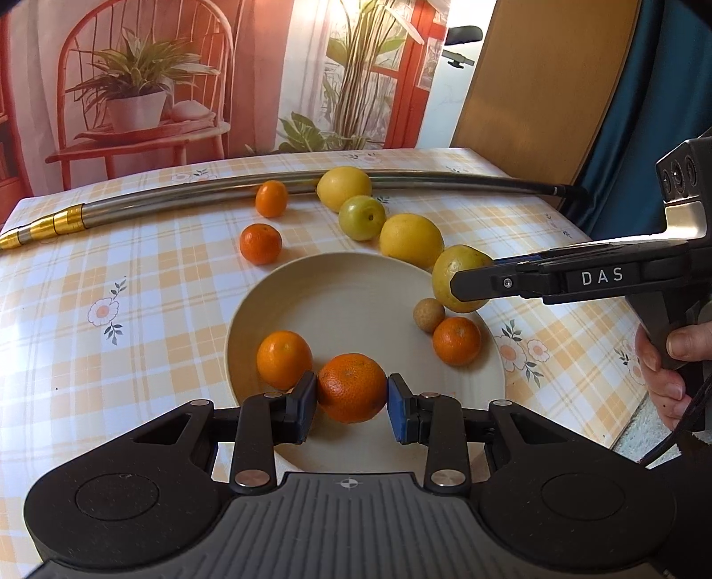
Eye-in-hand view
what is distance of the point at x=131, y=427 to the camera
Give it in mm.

164 mm

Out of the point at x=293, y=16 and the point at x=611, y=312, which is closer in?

the point at x=611, y=312

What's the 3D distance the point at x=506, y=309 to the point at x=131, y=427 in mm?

324 mm

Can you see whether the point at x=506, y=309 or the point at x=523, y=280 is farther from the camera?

the point at x=506, y=309

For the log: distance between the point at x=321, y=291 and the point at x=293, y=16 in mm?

604 mm

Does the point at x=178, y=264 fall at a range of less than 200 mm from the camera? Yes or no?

no

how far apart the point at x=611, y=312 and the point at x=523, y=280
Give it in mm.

295 mm

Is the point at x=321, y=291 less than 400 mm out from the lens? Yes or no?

yes

